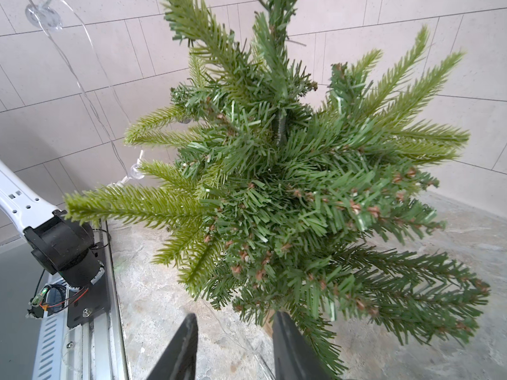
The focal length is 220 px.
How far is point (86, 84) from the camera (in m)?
0.59
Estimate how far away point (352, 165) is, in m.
0.15
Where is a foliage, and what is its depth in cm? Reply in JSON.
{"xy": [343, 154], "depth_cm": 15.6}
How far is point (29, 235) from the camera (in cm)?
36.2
